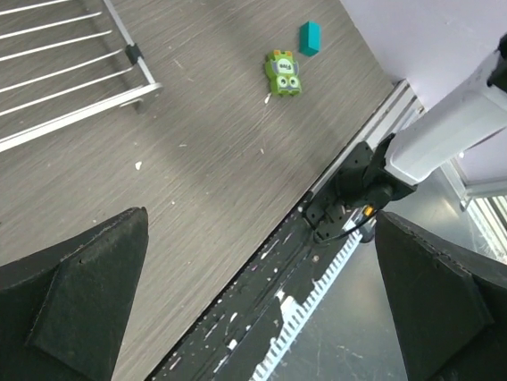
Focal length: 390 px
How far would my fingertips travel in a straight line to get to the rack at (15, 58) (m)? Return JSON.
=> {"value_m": 0.410}
